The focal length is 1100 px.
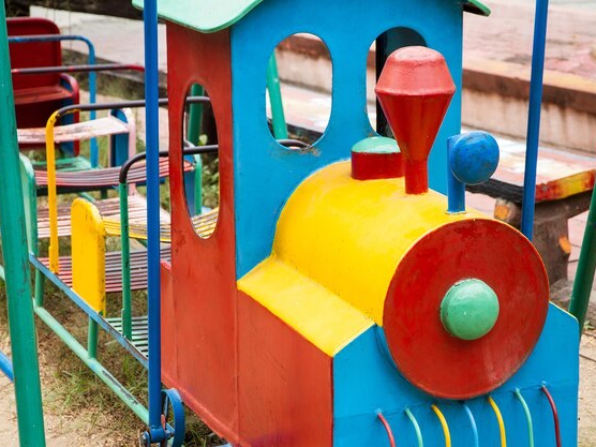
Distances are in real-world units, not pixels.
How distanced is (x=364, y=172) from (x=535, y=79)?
46 centimetres

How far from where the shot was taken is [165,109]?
7.75m

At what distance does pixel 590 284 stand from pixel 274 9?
1683mm

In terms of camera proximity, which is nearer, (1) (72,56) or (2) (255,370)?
(2) (255,370)

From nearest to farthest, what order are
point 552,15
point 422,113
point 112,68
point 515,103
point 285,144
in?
1. point 422,113
2. point 285,144
3. point 112,68
4. point 515,103
5. point 552,15

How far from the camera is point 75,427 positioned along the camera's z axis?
3.78m

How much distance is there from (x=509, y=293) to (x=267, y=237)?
641mm

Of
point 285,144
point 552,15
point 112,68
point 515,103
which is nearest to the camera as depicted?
point 285,144

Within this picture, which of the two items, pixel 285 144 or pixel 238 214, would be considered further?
pixel 285 144

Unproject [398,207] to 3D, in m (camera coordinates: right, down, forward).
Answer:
(0.22, -0.04, 2.44)

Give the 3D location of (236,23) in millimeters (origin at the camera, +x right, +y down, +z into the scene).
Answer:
(-146, -475, 2605)

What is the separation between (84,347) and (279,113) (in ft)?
3.93

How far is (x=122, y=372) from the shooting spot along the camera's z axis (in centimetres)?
410

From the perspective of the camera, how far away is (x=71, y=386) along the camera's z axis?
407 centimetres

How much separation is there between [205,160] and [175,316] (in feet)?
11.3

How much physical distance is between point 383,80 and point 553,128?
15.6 ft

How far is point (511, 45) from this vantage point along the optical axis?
9071mm

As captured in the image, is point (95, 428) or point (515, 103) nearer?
point (95, 428)

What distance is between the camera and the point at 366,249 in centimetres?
240

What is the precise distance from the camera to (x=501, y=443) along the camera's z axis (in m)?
2.55

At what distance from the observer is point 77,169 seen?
523 centimetres

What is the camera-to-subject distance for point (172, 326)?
3251mm

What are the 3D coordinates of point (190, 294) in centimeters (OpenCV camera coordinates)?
(-30, 20, 308)
